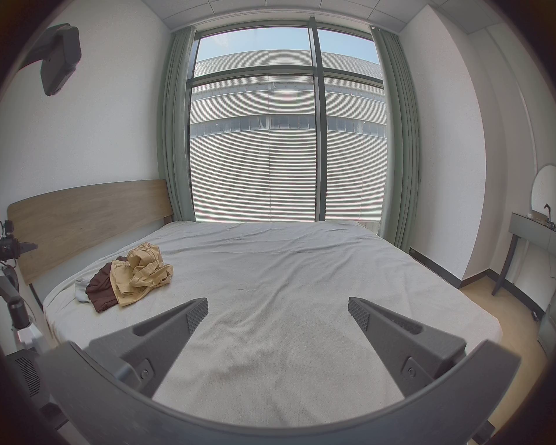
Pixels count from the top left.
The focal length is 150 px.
Query: How much distance separates the camera from the spot at pixel (302, 313)? A rough figure will do. Write numbers in words.
Result: forty-two centimetres
Query: Need depth of the spot at pixel (277, 346) from the camera. A rough figure will do. Write numbers in words.
Result: thirty-one centimetres
Query: Distance from camera to the spot at pixel (233, 223): does it exceed 200 centimetres? Return a boolean.
Result: false
Query: What's the range from the camera to the spot at pixel (256, 146)? A rough figure will do. Write numbers in words.
Result: one hundred forty-six centimetres
